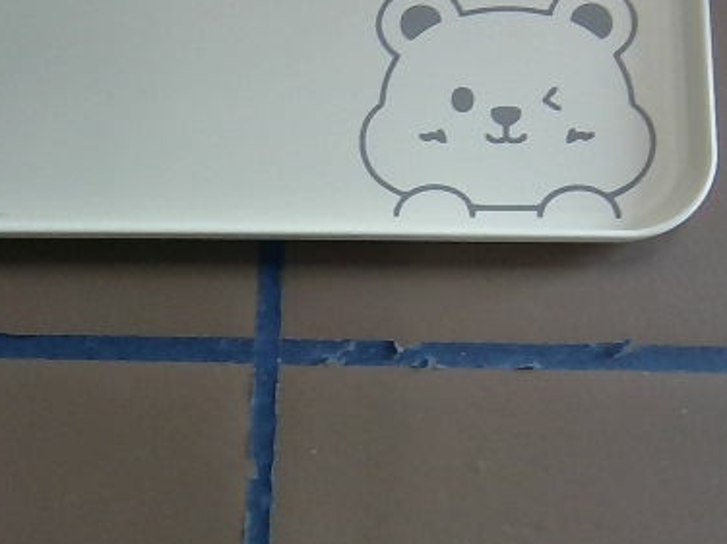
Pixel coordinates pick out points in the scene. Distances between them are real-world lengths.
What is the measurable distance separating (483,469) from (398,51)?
16.8 cm

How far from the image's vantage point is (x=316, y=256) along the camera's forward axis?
346mm

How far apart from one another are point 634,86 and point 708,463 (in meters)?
0.148

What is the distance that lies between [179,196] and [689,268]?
0.644 feet

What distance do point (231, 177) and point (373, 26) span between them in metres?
0.085

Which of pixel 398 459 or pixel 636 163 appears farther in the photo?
pixel 636 163

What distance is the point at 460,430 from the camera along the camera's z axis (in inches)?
12.96

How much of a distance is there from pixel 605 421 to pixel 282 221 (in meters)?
0.142

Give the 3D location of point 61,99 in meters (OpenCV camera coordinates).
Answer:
(-0.122, -0.069, 0.361)

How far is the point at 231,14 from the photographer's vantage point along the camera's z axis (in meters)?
0.371

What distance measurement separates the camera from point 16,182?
1.155 ft

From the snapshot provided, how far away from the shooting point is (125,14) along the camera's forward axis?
371 mm

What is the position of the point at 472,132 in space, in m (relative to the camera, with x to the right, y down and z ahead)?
(0.042, -0.054, 0.357)

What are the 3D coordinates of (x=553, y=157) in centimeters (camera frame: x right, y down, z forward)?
(7.3, -4.4, 35.5)

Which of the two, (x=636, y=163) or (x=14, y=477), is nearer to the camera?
(x=14, y=477)

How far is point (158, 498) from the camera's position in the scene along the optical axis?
0.323 meters

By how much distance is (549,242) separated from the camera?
347 millimetres

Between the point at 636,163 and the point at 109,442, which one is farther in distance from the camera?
the point at 636,163

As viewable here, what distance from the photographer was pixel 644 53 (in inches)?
14.41

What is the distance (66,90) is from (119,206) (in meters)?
0.055

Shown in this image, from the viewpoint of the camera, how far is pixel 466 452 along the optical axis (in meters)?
0.327
